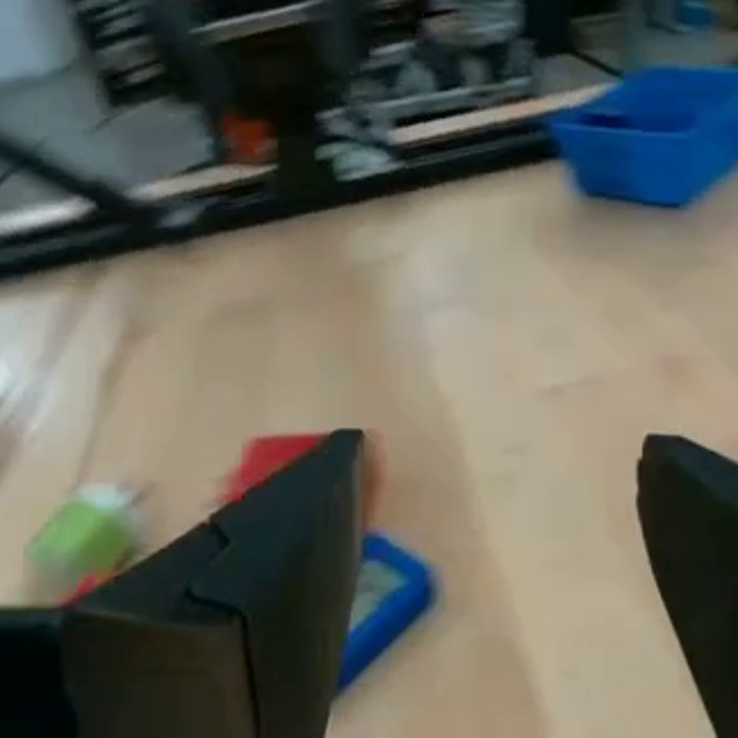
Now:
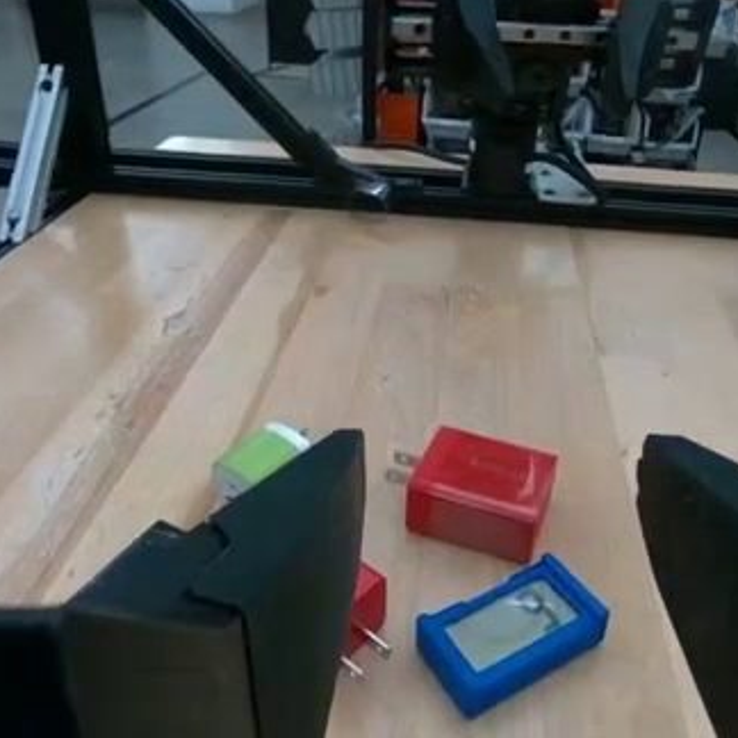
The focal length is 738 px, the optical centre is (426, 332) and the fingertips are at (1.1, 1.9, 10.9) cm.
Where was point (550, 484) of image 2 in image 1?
[378, 461]
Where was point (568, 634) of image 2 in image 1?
[398, 603]
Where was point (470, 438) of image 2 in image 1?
[289, 441]
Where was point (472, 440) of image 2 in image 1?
[286, 443]
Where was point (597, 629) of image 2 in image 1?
[422, 593]
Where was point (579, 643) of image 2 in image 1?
[410, 609]
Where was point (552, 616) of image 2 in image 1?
[381, 593]
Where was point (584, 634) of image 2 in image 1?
[412, 600]
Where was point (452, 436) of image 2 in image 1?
[267, 445]
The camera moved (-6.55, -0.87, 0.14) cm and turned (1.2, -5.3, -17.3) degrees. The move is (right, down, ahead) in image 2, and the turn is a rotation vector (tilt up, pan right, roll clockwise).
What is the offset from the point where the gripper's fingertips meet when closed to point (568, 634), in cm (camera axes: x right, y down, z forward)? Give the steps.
Match in image 1: (398, 603)
Lens distortion: small
With the camera's turn undone = (398, 603) rotated by (-1.2, 5.3, 17.3) degrees = (383, 609)
Disparity in x = 383 − 568 = -185 px
Pixels from centre = 383 − 426 = -43 px
Depth = (focal length × move right − pixels from centre × move ahead) / disparity = (738 × (-6.55) − (-43) × 0.14) / (-185) = (-4833.9 − (-6.02)) / (-185) = -4827.88 / (-185) = 26.1 cm
Right of the camera = (x − centre x) × depth / focal length = (568 − 426) × 26.1 / 738 = 5.0 cm
Down from the camera = (y − centre y) × depth / focal length = (634 − 332) × 26.1 / 738 = 10.7 cm
Offset = (right, down, depth) − fingertips = (5.0, 10.7, 26.1) − (1.1, 1.9, 10.9) = (3.9, 8.8, 15.2) cm
Between the fingers? no
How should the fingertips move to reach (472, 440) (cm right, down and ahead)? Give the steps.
Match in image 1: (286, 443)
Lens distortion: small
With the camera's turn undone = (286, 443) rotated by (-1.2, 5.3, 17.3) degrees = (326, 421)
Disparity in x = 326 − 472 = -146 px
Pixels from centre = 326 − 426 = -100 px
Depth = (focal length × move right − pixels from centre × move ahead) / disparity = (738 × (-6.55) − (-100) × 0.14) / (-146) = (-4833.9 − (-14)) / (-146) = -4819.9 / (-146) = 33.0 cm
Right of the camera = (x − centre x) × depth / focal length = (472 − 426) × 33.0 / 738 = 2.1 cm
Down from the camera = (y − centre y) × depth / focal length = (440 − 332) × 33.0 / 738 = 4.8 cm
Offset = (right, down, depth) − fingertips = (2.1, 4.8, 33.0) − (1.1, 1.9, 10.9) = (1.0, 2.9, 22.1) cm
Between the fingers? no
